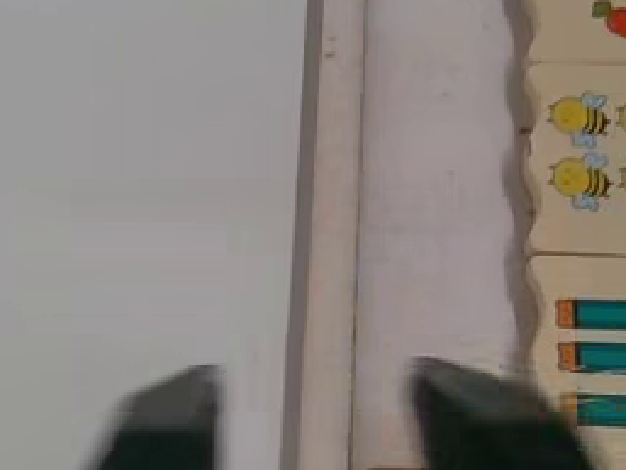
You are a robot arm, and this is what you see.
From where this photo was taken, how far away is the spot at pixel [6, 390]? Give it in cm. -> 15.7
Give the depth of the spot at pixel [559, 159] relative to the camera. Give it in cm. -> 16.9
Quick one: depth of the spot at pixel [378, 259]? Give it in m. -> 0.165
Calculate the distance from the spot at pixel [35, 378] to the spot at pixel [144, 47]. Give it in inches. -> 2.6
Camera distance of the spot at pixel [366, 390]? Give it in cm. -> 15.5
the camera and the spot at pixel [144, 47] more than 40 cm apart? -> Nope.
